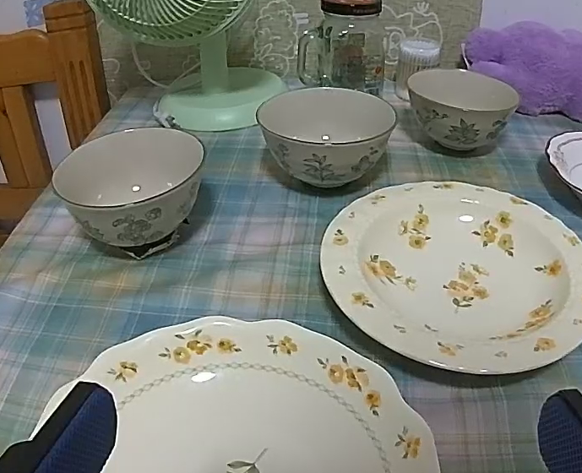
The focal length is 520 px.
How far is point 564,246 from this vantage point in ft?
1.170

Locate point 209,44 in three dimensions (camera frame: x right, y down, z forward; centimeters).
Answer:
(-10.2, -23.2, 59.5)

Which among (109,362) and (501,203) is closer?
(109,362)

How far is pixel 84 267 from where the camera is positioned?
402 mm

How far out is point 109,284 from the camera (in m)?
0.385

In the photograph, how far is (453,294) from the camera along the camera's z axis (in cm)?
36.0

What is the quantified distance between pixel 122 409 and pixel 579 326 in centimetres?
28.5

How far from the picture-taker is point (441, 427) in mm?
280

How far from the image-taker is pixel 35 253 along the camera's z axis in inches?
16.34

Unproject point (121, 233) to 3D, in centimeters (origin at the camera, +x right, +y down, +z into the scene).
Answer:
(-12.5, -0.2, 36.8)

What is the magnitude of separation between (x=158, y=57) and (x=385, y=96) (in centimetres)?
33.8

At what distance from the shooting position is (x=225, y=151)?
54.9 centimetres

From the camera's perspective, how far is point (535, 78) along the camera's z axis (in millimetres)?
600

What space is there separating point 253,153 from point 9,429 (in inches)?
14.41

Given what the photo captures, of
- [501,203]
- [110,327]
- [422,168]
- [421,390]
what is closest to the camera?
[421,390]

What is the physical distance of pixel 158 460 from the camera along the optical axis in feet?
0.849

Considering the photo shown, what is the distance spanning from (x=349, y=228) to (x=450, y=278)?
0.085 metres

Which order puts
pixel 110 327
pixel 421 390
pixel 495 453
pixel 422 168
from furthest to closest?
pixel 422 168 → pixel 110 327 → pixel 421 390 → pixel 495 453

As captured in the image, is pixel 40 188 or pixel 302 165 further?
pixel 40 188

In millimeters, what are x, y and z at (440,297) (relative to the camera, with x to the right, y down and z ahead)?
(106, 44, 358)

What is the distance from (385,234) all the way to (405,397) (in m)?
0.140

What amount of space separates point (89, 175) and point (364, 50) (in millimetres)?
339

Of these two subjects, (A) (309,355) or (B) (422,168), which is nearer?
(A) (309,355)
